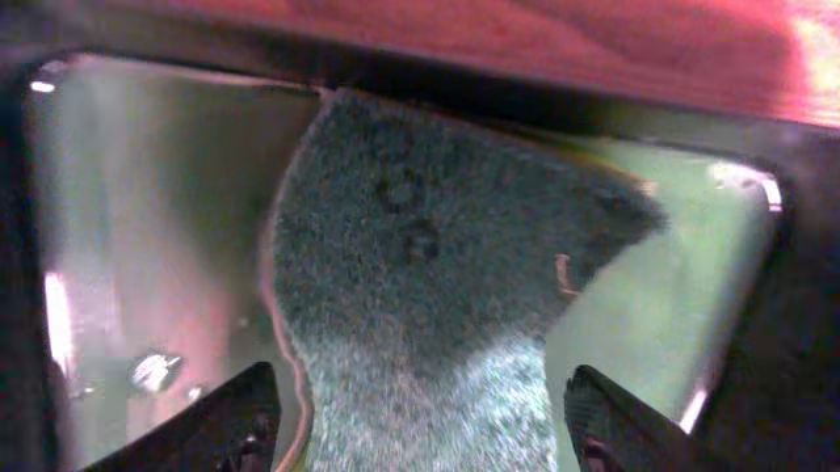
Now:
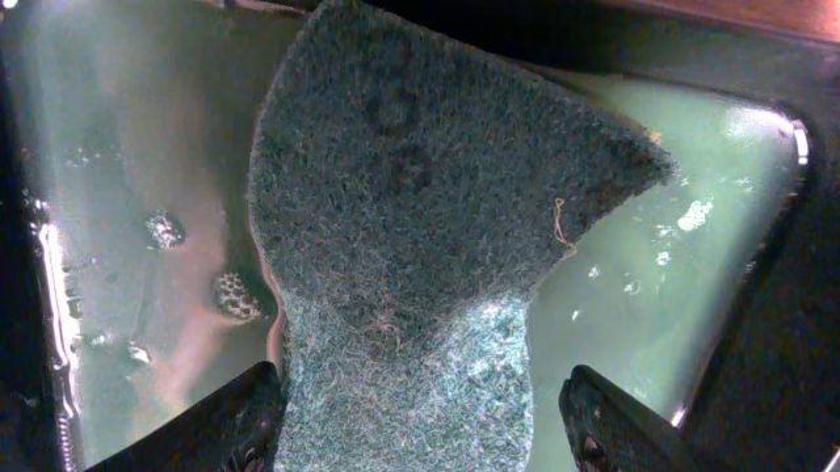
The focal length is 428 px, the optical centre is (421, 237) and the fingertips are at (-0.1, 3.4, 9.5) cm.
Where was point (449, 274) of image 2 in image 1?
[462, 331]
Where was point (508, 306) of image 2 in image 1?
[524, 354]
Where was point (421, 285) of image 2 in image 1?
[437, 343]
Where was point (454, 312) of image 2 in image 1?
[471, 365]
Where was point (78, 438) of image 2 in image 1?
out of view
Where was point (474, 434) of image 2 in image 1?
out of view
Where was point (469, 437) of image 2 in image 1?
out of view
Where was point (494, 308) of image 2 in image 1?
[510, 358]
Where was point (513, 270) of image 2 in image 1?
[524, 322]
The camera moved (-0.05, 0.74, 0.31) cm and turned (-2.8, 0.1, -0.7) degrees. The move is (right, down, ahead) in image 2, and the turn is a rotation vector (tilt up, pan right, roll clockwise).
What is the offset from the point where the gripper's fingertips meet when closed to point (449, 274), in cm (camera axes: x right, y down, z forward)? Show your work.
In image 1: (462, 331)
Lens distortion: small
With the camera's turn undone = (462, 331) rotated by (2.8, -0.1, 0.7) degrees = (460, 310)
Parallax in y = 310 - 274 = 36 px
Pixels from centre = 310 - 237 = 73 px
Depth = (focal length × move down - pixels from centre × move ahead) / parallax = (428 × 0.74 - 73 × 0.31) / 36 = (316.72 - 22.63) / 36 = 294.09 / 36 = 8.2 cm
Right of the camera = (x - centre x) × depth / focal length = (449 - 421) × 8.2 / 428 = 0.5 cm
Down from the camera = (y - centre y) × depth / focal length = (274 - 237) × 8.2 / 428 = 0.7 cm
Offset = (right, down, depth) - fingertips = (0.5, 0.7, 8.2) - (-0.1, 3.4, 9.5) = (0.6, -2.7, -1.3) cm
Is that point where the fingertips would close? no
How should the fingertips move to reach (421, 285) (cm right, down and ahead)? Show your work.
In image 1: (437, 343)
Lens distortion: small
With the camera's turn undone = (437, 343) rotated by (2.8, -0.1, 0.7) degrees = (435, 321)
Parallax in y = 321 - 285 = 36 px
Pixels from centre = 321 - 237 = 84 px
Depth = (focal length × move down - pixels from centre × move ahead) / parallax = (428 × 0.74 - 84 × 0.31) / 36 = (316.72 - 26.04) / 36 = 290.68 / 36 = 8.1 cm
Right of the camera = (x - centre x) × depth / focal length = (421 - 421) × 8.1 / 428 = 0.0 cm
Down from the camera = (y - centre y) × depth / focal length = (285 - 237) × 8.1 / 428 = 0.9 cm
Offset = (right, down, depth) - fingertips = (0.0, 0.9, 8.1) - (-0.1, 3.4, 9.5) = (0.1, -2.5, -1.4) cm
Is that point where the fingertips would close? no
